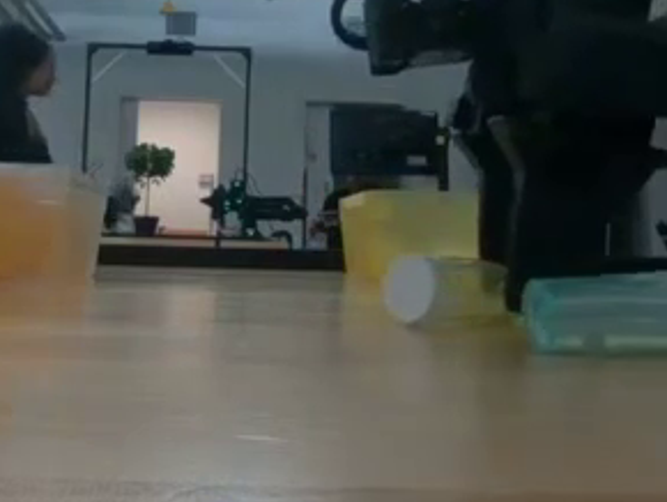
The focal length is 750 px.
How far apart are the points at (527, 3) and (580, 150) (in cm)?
6.0
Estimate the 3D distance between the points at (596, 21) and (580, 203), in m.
0.082
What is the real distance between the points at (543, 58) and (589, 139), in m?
0.047
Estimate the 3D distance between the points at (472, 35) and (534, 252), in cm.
8.7
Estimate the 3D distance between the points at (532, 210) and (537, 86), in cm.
6.8
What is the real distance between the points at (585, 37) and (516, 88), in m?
0.031
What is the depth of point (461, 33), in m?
0.297
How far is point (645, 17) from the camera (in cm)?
29.7
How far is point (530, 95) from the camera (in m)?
0.245
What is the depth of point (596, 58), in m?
0.224
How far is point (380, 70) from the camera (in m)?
0.343
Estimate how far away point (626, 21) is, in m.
0.227
